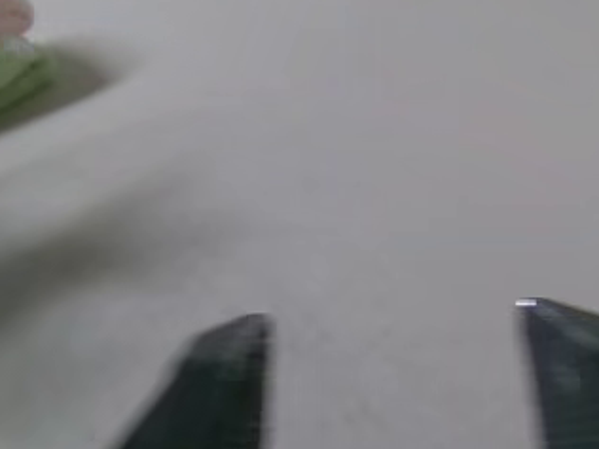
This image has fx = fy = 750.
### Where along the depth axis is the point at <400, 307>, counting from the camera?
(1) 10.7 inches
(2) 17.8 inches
1

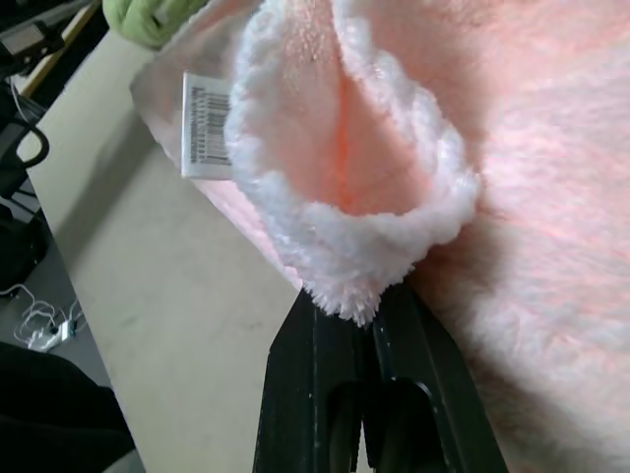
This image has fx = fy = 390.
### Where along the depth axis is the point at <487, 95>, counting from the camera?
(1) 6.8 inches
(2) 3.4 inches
2

